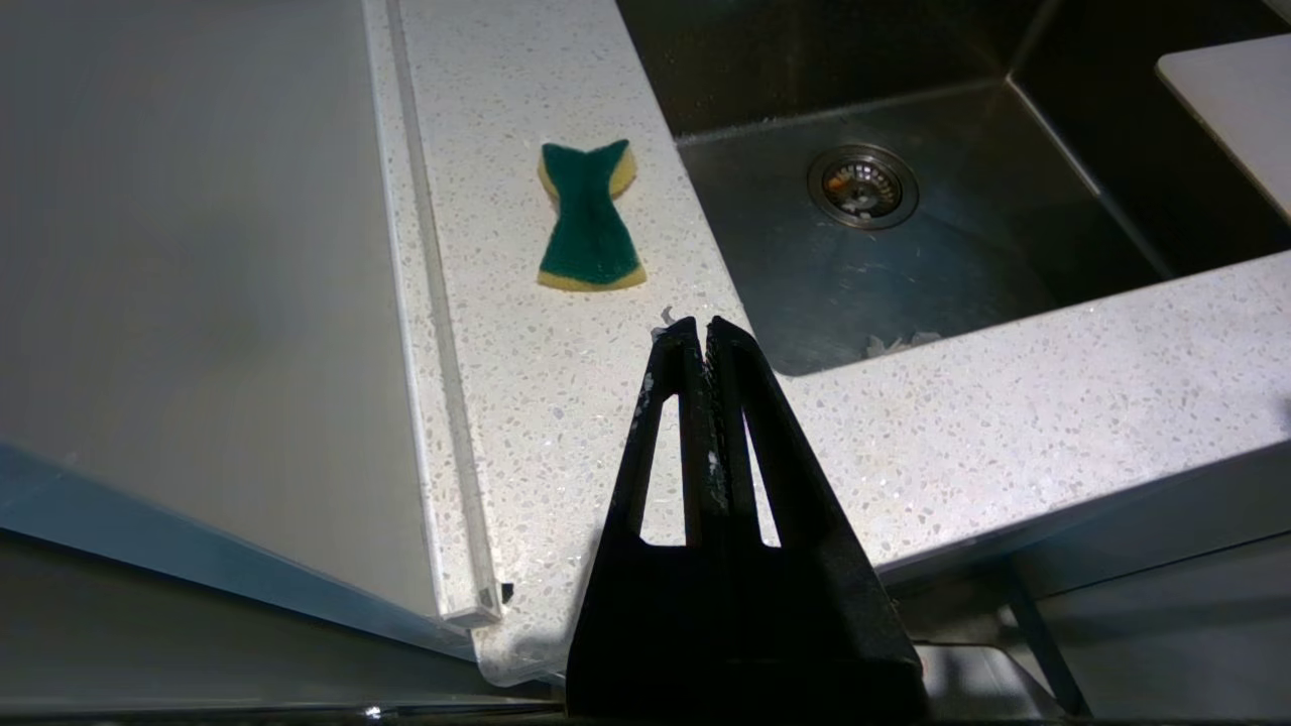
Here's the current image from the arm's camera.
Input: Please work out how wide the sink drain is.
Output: 11 centimeters
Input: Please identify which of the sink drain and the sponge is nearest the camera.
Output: The sponge
